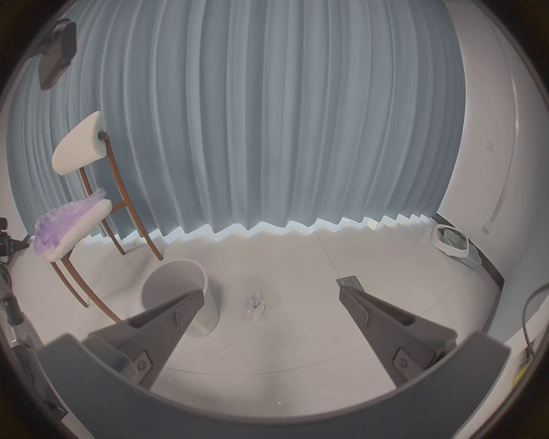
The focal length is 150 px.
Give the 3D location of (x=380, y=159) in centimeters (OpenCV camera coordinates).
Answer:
(61.5, -35.3, 70.9)

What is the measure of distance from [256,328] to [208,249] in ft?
1.76

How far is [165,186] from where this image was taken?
745 millimetres

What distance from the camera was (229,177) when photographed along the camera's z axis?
799 mm

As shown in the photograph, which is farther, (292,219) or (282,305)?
(292,219)

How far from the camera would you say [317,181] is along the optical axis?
0.80m

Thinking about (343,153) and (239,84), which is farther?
(343,153)

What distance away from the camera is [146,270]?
0.65 metres

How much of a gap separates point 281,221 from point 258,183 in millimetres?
303

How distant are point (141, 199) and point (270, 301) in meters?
0.95

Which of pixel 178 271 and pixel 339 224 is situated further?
pixel 339 224

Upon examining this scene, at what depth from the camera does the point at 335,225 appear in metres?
1.09

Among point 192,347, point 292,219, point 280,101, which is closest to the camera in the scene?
point 192,347

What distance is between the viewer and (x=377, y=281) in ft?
2.20

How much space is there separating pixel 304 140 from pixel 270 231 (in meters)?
0.60

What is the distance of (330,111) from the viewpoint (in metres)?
0.58

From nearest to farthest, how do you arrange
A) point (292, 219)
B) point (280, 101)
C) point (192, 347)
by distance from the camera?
point (192, 347) → point (280, 101) → point (292, 219)

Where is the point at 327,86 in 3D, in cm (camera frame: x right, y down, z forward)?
(24.6, -61.2, 51.5)

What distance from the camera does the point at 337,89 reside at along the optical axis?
1.709ft

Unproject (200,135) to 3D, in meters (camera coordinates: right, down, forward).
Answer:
(-0.327, -0.378, 0.567)

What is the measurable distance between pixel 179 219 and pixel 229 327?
680 mm

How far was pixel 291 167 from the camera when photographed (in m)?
0.75

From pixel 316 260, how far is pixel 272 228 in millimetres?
385
